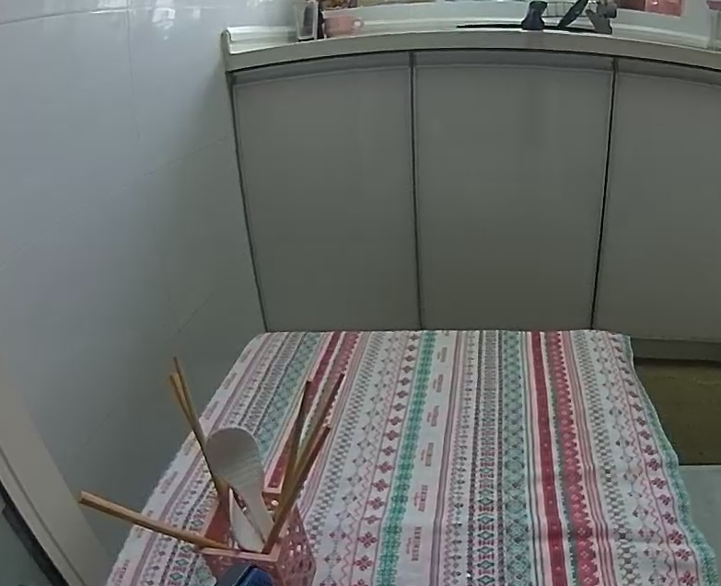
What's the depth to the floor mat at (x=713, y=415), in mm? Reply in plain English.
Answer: Along the camera's viewing axis, the floor mat at (x=713, y=415) is 1077 millimeters out.
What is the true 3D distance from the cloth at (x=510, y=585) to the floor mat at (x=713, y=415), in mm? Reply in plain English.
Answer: Measured in 3D, the distance from the cloth at (x=510, y=585) to the floor mat at (x=713, y=415) is 907 millimeters.
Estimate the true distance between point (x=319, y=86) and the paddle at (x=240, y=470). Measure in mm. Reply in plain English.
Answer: Measured point to point, point (x=319, y=86) and the paddle at (x=240, y=470) are 928 millimeters apart.
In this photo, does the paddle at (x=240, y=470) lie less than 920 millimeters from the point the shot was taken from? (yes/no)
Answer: yes
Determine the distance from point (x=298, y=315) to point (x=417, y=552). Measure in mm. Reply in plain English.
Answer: The distance from point (x=298, y=315) to point (x=417, y=552) is 972 millimeters.
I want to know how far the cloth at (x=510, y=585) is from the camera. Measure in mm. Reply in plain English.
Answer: Looking through the camera, the cloth at (x=510, y=585) is about 453 millimeters away.
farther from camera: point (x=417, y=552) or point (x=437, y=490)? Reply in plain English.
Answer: Measured from the camera, the farther of point (x=417, y=552) and point (x=437, y=490) is point (x=437, y=490).
